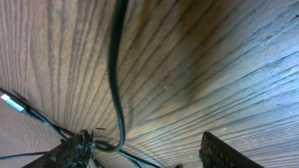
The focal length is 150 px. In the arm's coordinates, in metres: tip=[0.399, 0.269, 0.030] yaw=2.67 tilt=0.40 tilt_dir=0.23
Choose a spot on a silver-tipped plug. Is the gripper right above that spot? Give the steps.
Silver-tipped plug: at (9, 100)
Spot straight below the gripper: (161, 101)
Offset right in the image ≈ -0.193 m
Offset up in the image ≈ -0.051 m
Image right, in the arm's axes = (cos(yaw), sin(yaw)) = (cos(2.67), sin(2.67)) = (-0.891, 0.454)
Image up, in the arm's axes = (-sin(yaw), cos(yaw)) = (-0.454, -0.891)
Move = offset right × image right + offset up × image up = -0.193 × (-0.891, 0.454) + (-0.051) × (-0.454, -0.891) = (0.195, -0.042) m
Goal = tip + move = (0.399, 0.269) + (0.195, -0.042) = (0.594, 0.227) m
Length of the move = √(0.195² + (-0.042)²) = 0.199 m
Lined up (within 0.02 m)? 0.199 ≥ 0.02, so no
